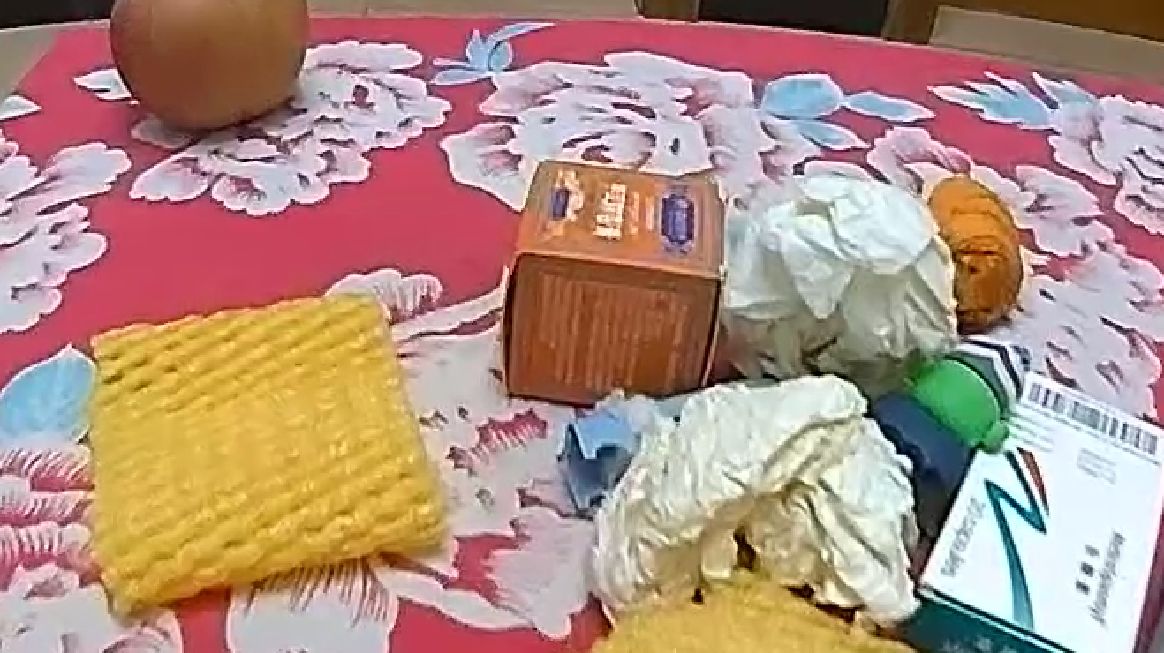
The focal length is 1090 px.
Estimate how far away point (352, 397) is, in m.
0.245
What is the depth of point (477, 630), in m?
0.221
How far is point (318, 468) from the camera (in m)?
0.228
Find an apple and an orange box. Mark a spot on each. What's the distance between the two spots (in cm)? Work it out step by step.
Apple: at (204, 32), depth ~ 32.5 cm
Orange box: at (615, 255), depth ~ 24.2 cm
Difference across the image ~ 16.2 cm
Depth difference = 32.5 - 24.2 = 8.3 cm
Distance = sqrt(difference across the image**2 + depth difference**2) = sqrt(16.2**2 + 8.3**2) = 18.2 cm
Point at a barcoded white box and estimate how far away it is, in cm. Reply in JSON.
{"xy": [1037, 572], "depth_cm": 21.7}
